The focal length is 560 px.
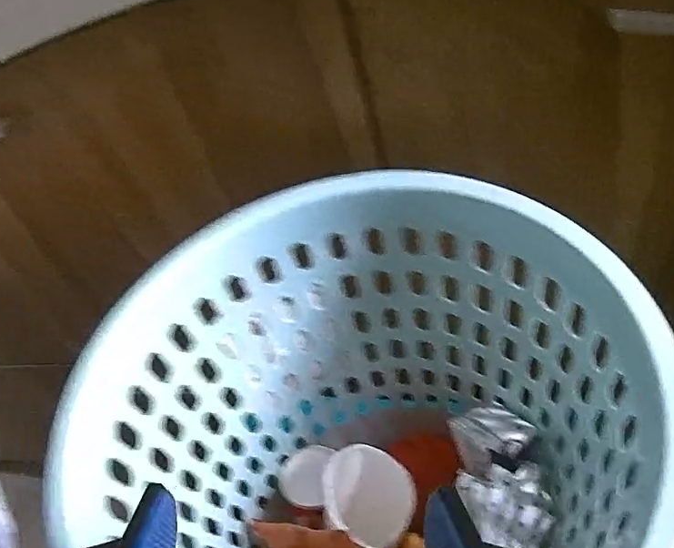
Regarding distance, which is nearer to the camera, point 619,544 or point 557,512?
point 619,544

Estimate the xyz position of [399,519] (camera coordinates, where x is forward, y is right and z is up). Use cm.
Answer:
(29.9, 3.8, -14.0)

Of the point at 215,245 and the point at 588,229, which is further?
the point at 588,229

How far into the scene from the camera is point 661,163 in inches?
11.32

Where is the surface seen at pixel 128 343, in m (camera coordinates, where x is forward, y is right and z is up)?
(0.268, -0.105, -0.033)

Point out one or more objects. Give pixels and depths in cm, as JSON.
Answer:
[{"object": "light blue perforated waste basket", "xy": [580, 282], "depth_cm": 23.6}]

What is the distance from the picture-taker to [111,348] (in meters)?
0.26

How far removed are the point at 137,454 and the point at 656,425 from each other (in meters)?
0.24

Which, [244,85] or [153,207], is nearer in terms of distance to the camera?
[244,85]

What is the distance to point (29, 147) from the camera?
1.093 ft

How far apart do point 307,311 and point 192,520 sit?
0.14m

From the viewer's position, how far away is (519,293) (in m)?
0.28

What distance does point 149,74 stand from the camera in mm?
289

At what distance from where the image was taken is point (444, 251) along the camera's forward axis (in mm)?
301

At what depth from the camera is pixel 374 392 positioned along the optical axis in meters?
0.40

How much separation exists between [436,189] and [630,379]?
0.13 meters

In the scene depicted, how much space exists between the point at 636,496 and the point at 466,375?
0.610 ft

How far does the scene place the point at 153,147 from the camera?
331 millimetres
